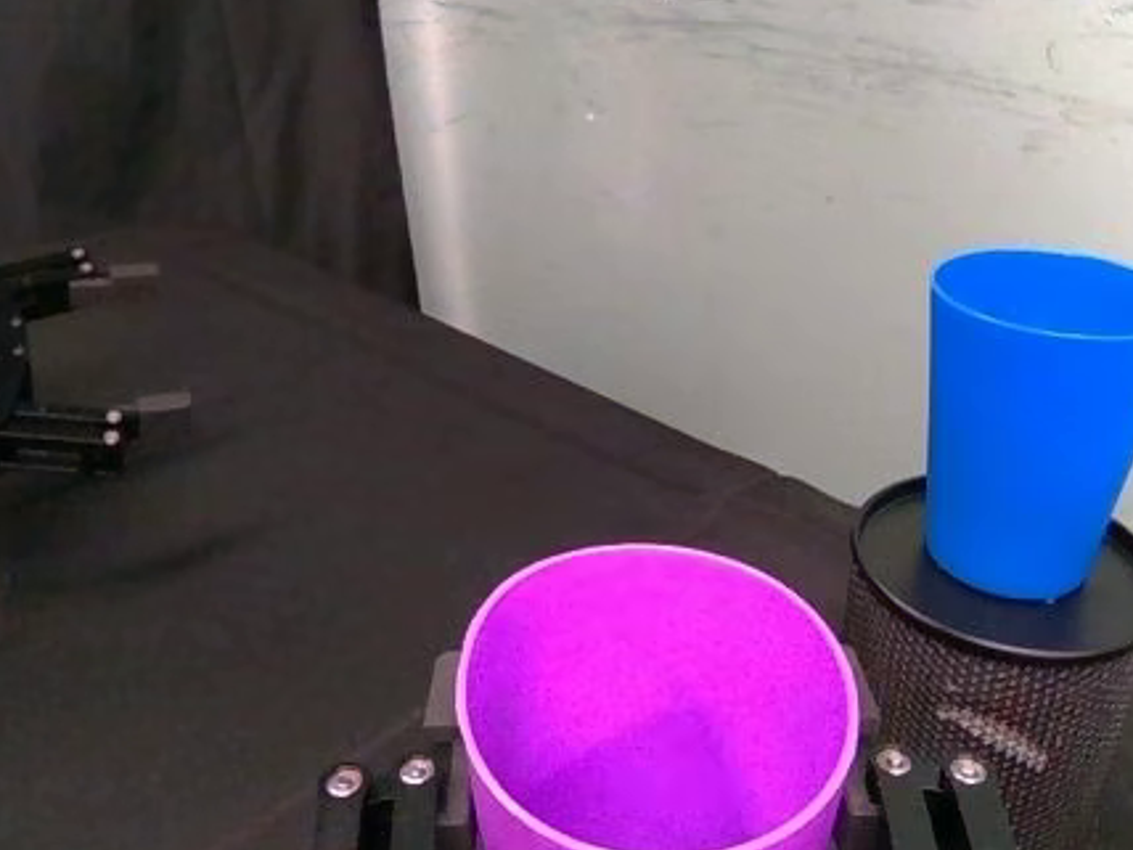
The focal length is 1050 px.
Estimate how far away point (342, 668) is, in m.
0.390
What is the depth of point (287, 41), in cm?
92.9
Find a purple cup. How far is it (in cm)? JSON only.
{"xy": [657, 703], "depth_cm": 16.5}
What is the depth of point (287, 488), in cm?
49.9
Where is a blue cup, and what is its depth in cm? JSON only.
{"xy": [1057, 345], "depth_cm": 24.0}
